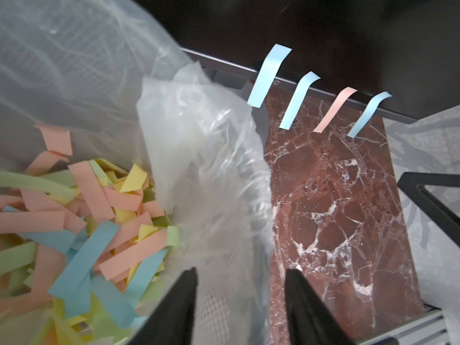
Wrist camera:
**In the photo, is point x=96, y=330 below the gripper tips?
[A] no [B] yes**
[B]

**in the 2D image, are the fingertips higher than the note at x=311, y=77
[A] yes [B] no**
[B]

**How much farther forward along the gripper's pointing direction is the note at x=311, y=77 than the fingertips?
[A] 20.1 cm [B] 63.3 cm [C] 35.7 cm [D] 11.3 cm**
[A]

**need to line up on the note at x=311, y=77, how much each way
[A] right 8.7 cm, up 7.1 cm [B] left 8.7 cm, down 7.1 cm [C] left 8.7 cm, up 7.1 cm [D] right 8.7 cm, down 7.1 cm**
[A]

